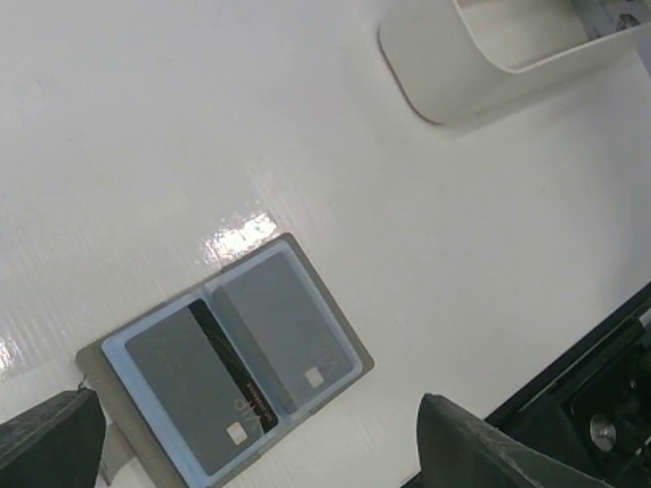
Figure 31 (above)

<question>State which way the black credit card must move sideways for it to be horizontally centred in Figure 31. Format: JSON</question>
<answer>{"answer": "right"}</answer>
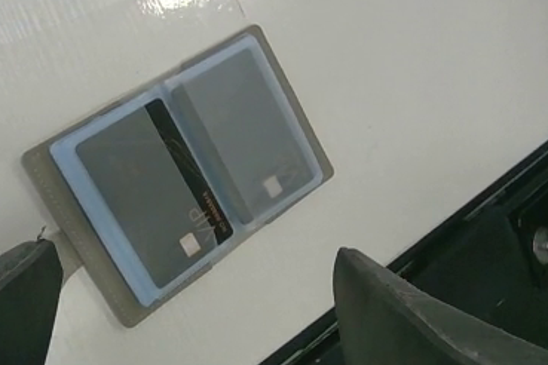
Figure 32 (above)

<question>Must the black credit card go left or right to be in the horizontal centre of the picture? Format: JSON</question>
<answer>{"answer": "right"}</answer>
